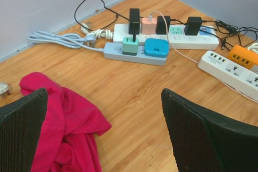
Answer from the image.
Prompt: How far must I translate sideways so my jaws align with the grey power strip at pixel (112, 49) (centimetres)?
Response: 2 centimeters to the right

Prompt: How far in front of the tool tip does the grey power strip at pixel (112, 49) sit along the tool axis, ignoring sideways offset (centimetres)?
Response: 31 centimeters

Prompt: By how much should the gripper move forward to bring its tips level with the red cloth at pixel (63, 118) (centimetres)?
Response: 8 centimeters

